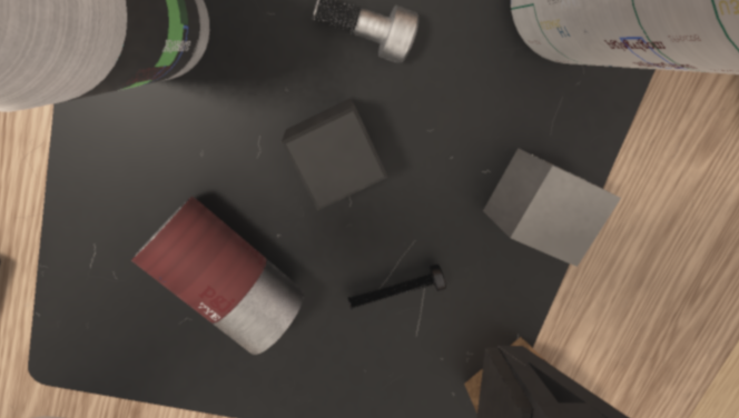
proximity winner the battery @ [222, 277] vs the bottle @ [27, 13]:
bottle
depth reading for the spot at [412, 349] (cm):
23.0
the bolt @ [373, 26]-the spot at [539, 65] closer to camera:
bolt @ [373, 26]
deeper of the cube @ [549, 208] and the spot at [200, 338]:
spot at [200, 338]
the spot at [495, 328] depth (from camera) (cm):
23.1
farther from lens, the spot at [701, 378] or the spot at [196, 182]:
spot at [701, 378]
